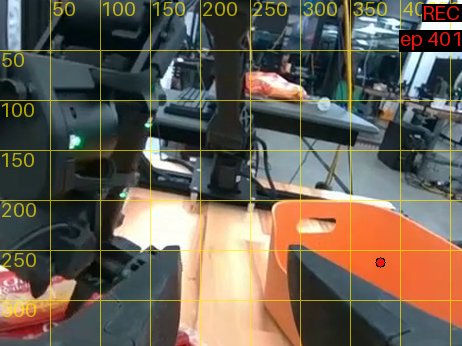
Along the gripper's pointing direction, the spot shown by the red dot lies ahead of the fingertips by 330 mm.
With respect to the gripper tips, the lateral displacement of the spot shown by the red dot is 221 mm to the right.
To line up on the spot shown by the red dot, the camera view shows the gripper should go down.
